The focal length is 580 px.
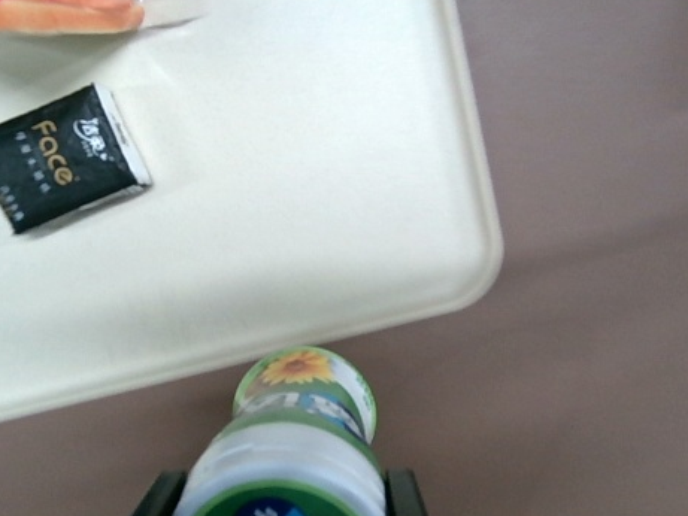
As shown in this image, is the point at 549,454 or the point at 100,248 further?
the point at 549,454

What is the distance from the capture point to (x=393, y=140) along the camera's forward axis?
0.318 meters

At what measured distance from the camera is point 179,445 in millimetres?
342

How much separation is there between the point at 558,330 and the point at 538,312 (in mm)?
17

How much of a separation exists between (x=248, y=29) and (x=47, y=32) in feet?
0.332

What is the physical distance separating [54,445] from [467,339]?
26.0 cm

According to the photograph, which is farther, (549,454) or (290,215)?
(549,454)

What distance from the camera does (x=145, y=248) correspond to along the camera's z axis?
323 millimetres

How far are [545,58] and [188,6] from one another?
7.47 inches

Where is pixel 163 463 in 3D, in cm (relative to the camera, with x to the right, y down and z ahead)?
(-11.2, 12.7, 34.3)

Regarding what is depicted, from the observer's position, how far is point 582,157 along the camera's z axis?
323 mm

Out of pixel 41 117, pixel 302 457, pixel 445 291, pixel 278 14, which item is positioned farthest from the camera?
pixel 445 291

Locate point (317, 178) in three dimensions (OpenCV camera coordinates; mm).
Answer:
(-15, -43, 319)

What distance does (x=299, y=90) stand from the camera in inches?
12.29

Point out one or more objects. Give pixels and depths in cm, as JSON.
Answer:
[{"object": "tray", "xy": [291, 203], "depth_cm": 32.1}]

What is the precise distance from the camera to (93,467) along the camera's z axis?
343mm

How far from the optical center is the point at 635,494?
1.163ft

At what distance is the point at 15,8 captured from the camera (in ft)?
0.736
